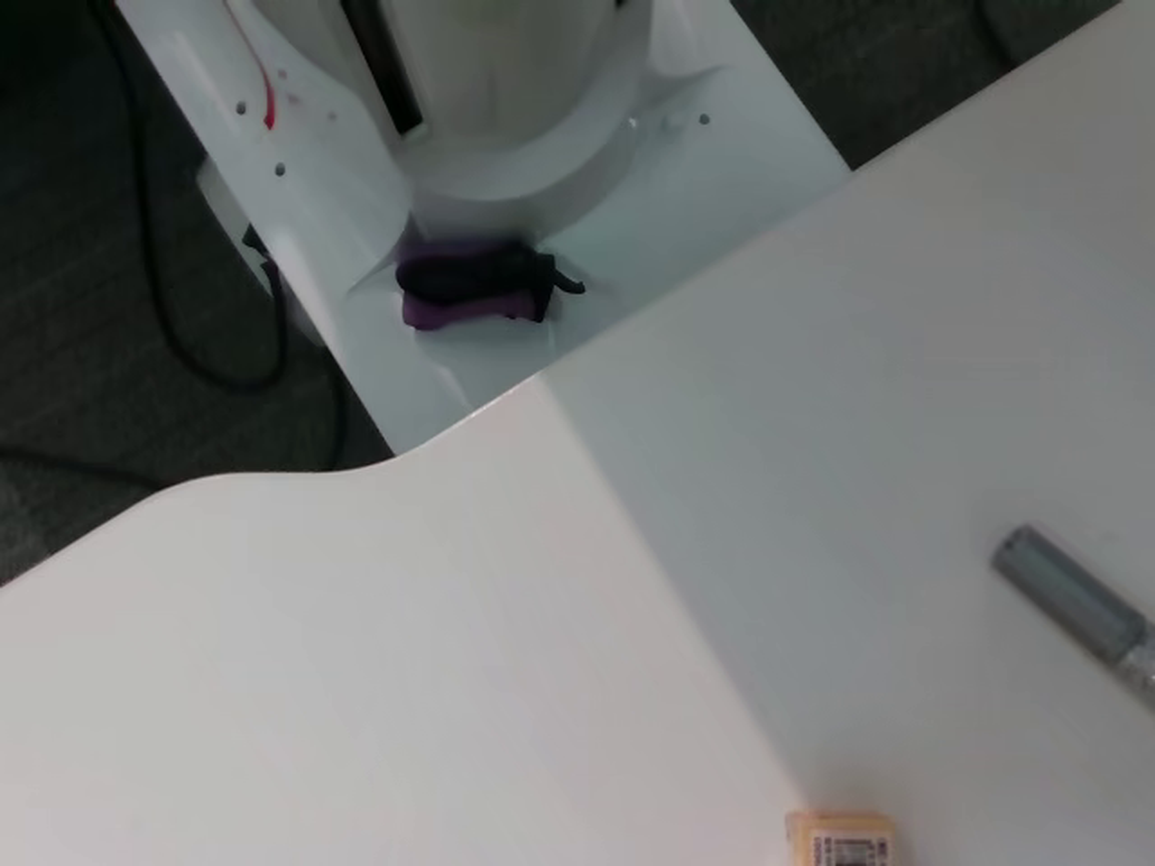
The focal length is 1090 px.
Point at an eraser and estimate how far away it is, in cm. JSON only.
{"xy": [840, 839], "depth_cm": 23.4}
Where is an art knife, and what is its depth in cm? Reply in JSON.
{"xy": [1081, 612], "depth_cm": 25.2}
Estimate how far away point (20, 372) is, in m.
1.076
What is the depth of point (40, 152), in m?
1.112
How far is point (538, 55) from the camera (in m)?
0.634
